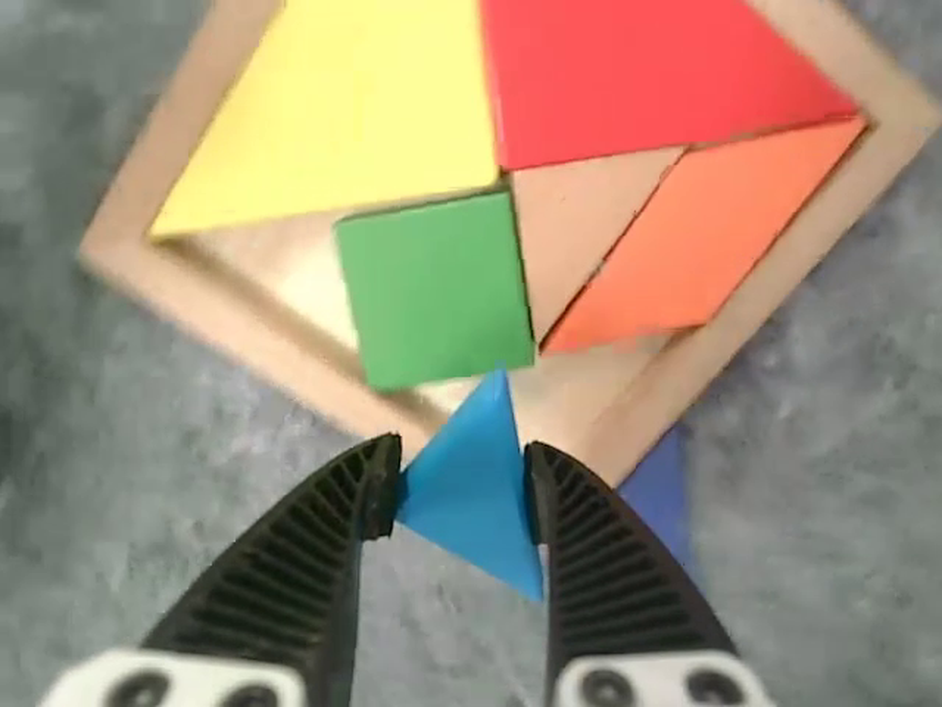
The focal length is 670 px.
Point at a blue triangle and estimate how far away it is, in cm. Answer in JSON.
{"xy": [471, 501], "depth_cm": 11.4}
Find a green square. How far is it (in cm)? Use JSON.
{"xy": [433, 286], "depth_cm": 13.6}
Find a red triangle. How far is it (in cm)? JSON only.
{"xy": [633, 74], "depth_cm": 12.4}
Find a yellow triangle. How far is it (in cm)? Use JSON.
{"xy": [353, 118], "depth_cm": 12.6}
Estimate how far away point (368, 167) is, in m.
0.13
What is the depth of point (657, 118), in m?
0.13
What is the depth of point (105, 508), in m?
0.16
